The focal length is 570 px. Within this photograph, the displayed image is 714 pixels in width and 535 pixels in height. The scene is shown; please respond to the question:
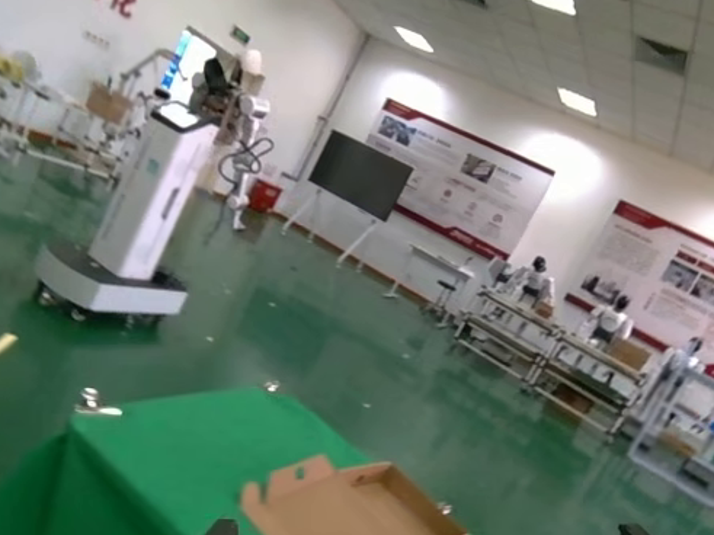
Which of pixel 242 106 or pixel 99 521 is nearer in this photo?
pixel 99 521

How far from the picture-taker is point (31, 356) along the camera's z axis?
98.14 inches

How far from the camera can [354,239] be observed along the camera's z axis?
31.104ft

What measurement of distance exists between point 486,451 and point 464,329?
4139mm

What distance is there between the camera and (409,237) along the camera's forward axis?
9.53 metres

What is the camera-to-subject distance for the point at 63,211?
4.75 m

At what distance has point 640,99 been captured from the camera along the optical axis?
706.0cm

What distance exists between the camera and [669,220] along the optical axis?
317.41 inches

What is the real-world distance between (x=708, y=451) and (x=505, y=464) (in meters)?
3.99

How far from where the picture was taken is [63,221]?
14.782ft

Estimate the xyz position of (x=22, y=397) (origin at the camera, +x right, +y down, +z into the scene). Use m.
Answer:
(-1.250, 0.489, 2.177)

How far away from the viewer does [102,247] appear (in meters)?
3.14

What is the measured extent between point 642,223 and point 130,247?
7.43m

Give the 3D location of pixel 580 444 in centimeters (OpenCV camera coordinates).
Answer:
(237.3, 187.1, 579.3)

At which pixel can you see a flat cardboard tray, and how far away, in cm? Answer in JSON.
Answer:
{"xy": [354, 531], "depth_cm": 99.1}

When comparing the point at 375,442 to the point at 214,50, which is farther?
the point at 214,50

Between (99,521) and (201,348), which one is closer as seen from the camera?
(99,521)

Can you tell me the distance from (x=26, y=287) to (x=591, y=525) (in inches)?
153.13
